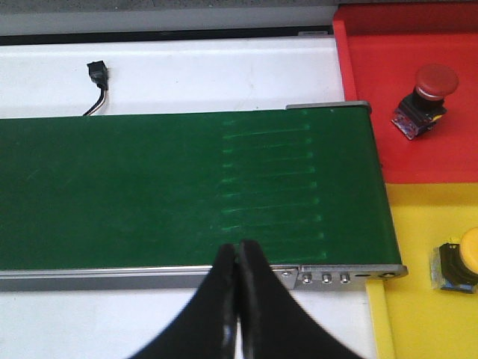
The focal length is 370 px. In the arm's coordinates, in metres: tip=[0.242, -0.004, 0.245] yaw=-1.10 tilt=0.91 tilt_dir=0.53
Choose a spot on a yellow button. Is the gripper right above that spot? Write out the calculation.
Yellow button: pixel (468, 246)
Going straight down, the gripper lands at: (265, 341)
Gap right in the picture ≈ 0.152 m
Gap up in the picture ≈ 0.061 m
Picture right, in the arm's axes = (cos(yaw), sin(yaw)) = (cos(-1.10), sin(-1.10)) = (0.454, -0.891)
Picture up, in the arm's axes = (-sin(yaw), cos(yaw)) = (0.891, 0.454)
Move = gap right * picture right + gap up * picture up = 0.152 * (0.454, -0.891) + 0.061 * (0.891, 0.454) = (0.123, -0.108) m
Target = tip + move = (0.242, -0.004) + (0.123, -0.108) = (0.365, -0.112) m
Length of the move = sqrt(0.123^2 + (-0.108)^2) = 0.164 m
Lined up (within 0.02 m)? 0.164 >= 0.02, so no
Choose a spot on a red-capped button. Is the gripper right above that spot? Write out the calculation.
Red-capped button: pixel (437, 81)
Going straight down, the gripper lands at: (265, 341)
Gap right in the picture ≈ 0.171 m
Gap up in the picture ≈ 0.216 m
Picture right, in the arm's axes = (cos(yaw), sin(yaw)) = (cos(-1.10), sin(-1.10)) = (0.454, -0.891)
Picture up, in the arm's axes = (-sin(yaw), cos(yaw)) = (0.891, 0.454)
Move = gap right * picture right + gap up * picture up = 0.171 * (0.454, -0.891) + 0.216 * (0.891, 0.454) = (0.270, -0.054) m
Target = tip + move = (0.242, -0.004) + (0.270, -0.054) = (0.512, -0.058) m
Length of the move = sqrt(0.270^2 + (-0.054)^2) = 0.275 m
Lined up (within 0.02 m)? 0.275 >= 0.02, so no
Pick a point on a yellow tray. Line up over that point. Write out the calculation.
Yellow tray: pixel (420, 321)
Going straight down, the gripper lands at: (265, 341)
Gap right in the picture ≈ 0.130 m
Gap up in the picture ≈ 0.021 m
Picture right, in the arm's axes = (cos(yaw), sin(yaw)) = (cos(-1.10), sin(-1.10)) = (0.454, -0.891)
Picture up, in the arm's axes = (-sin(yaw), cos(yaw)) = (0.891, 0.454)
Move = gap right * picture right + gap up * picture up = 0.130 * (0.454, -0.891) + 0.021 * (0.891, 0.454) = (0.078, -0.106) m
Target = tip + move = (0.242, -0.004) + (0.078, -0.106) = (0.320, -0.110) m
Length of the move = sqrt(0.078^2 + (-0.106)^2) = 0.132 m
Lined up before moving (within 0.02 m)? 0.132 >= 0.02, so no
